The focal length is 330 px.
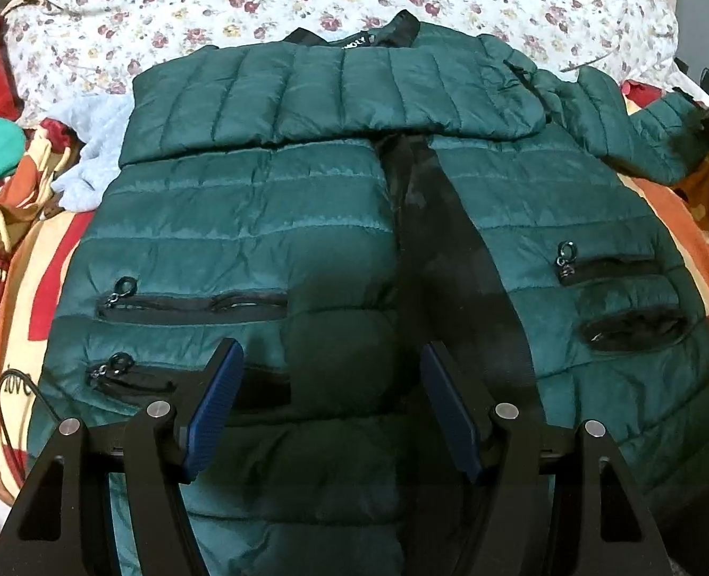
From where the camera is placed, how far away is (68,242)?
224mm

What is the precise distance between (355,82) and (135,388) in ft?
0.881

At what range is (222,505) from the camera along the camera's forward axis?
0.098 meters

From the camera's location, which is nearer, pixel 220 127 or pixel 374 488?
pixel 374 488

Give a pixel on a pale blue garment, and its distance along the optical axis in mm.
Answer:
(91,159), 286 mm

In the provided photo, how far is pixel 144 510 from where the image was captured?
0.135 ft

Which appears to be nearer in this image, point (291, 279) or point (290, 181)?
point (291, 279)

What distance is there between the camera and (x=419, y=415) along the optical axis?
0.117 metres

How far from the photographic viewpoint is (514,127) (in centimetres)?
23.4

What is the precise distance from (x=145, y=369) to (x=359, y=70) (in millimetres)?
280

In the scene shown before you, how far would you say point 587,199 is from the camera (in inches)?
7.64

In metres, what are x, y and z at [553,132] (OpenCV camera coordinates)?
(0.195, -0.145, 0.247)

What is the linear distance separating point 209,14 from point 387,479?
0.546 metres

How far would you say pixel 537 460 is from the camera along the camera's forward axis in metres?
0.057

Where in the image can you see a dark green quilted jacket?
(250,239)

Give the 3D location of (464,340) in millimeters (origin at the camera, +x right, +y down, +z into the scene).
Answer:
(49, 24, 141)

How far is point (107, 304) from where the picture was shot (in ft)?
0.468

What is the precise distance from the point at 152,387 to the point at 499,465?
13.9 cm

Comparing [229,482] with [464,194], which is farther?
[464,194]
